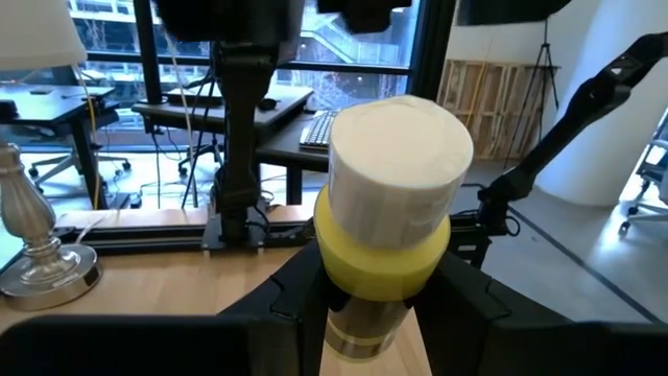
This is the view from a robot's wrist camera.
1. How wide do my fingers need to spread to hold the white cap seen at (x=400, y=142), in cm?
2.4 centimeters
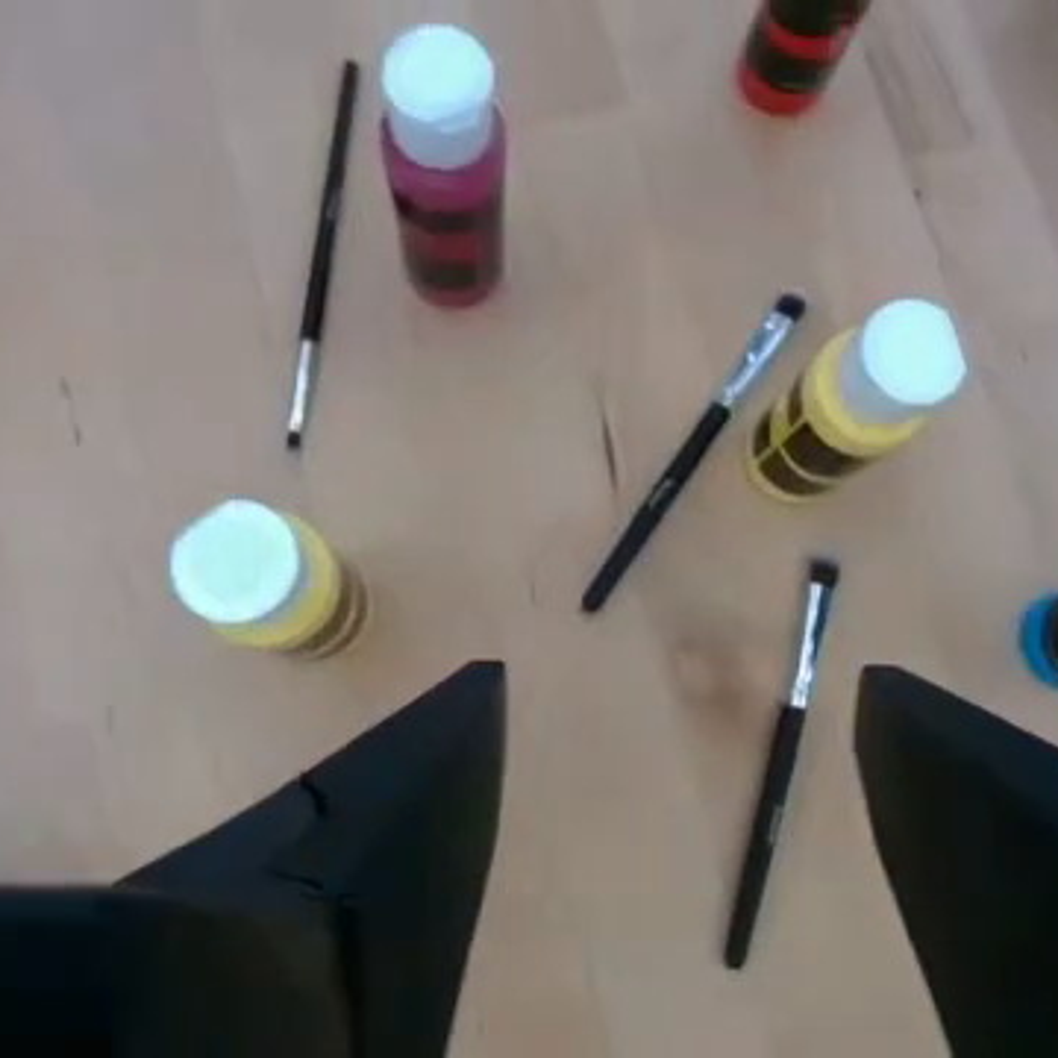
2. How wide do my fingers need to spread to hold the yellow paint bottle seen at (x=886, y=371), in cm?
3.1 centimeters
